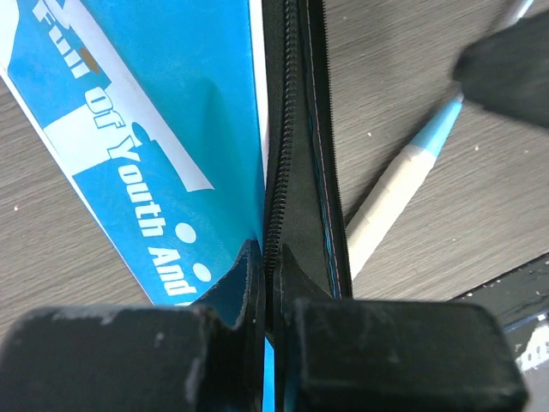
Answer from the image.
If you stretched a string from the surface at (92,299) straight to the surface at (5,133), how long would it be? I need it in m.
About 0.12 metres
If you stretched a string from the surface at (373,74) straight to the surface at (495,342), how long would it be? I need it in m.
About 0.23 metres
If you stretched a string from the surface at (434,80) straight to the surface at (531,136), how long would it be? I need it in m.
About 0.11 metres
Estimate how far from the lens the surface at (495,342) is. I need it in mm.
About 32 millimetres
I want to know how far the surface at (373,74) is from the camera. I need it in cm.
About 23 centimetres
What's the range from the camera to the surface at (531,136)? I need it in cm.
About 27 centimetres
